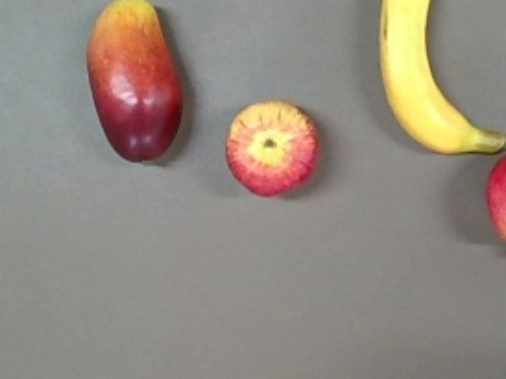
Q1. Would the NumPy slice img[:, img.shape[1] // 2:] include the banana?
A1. yes

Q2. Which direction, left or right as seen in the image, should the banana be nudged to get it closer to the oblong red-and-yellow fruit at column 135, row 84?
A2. left

